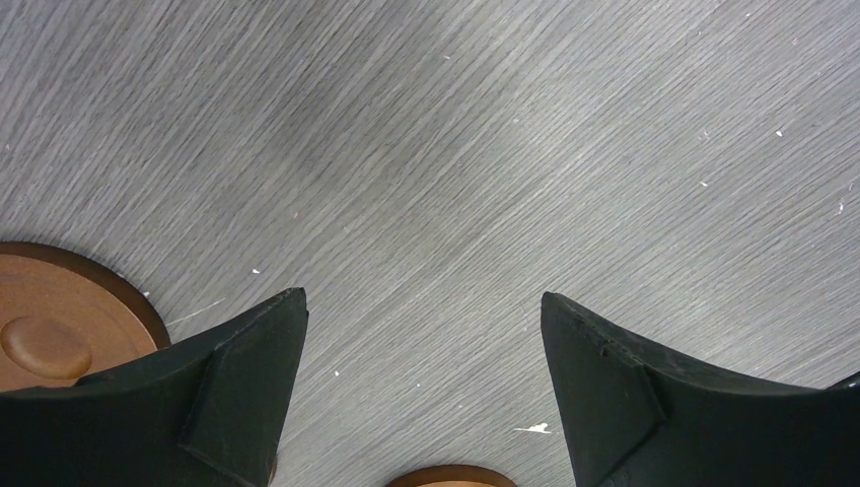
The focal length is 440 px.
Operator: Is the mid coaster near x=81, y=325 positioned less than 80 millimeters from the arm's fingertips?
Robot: no
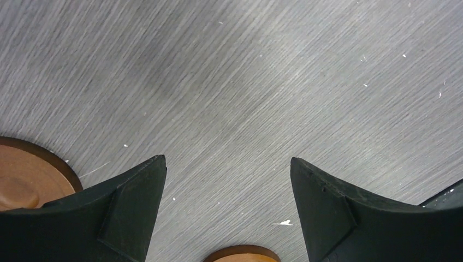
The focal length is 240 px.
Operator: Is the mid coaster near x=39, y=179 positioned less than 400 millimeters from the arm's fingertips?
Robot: yes
